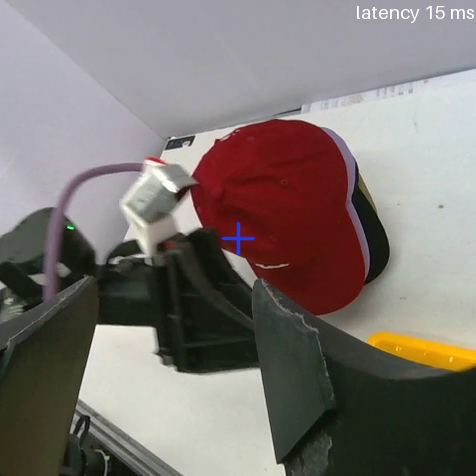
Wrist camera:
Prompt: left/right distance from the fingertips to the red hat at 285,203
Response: 4.2 in to the right

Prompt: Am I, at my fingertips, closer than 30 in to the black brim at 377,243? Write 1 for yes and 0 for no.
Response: 1

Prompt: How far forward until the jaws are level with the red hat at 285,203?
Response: 8.6 in

